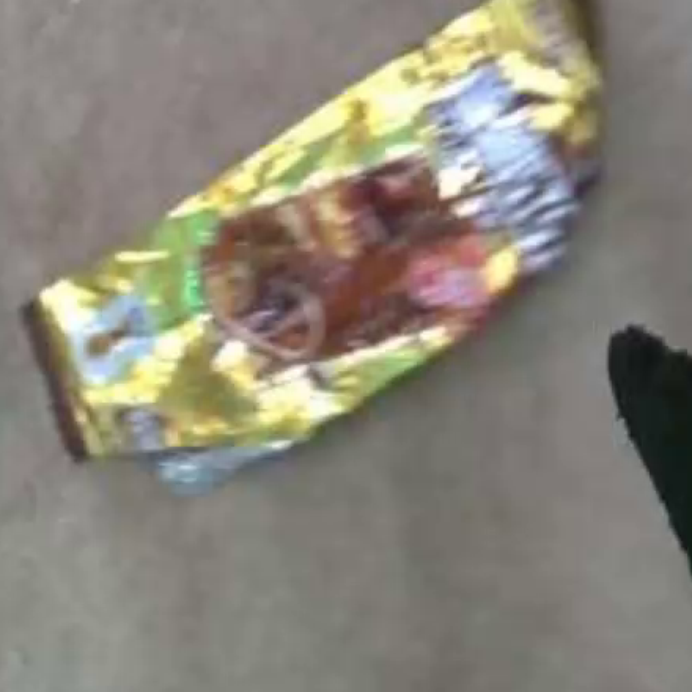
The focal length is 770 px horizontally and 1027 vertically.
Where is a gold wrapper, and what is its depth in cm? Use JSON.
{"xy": [362, 242], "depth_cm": 24.5}
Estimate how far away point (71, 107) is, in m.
0.323
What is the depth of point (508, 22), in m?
0.230
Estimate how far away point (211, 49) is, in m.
0.293
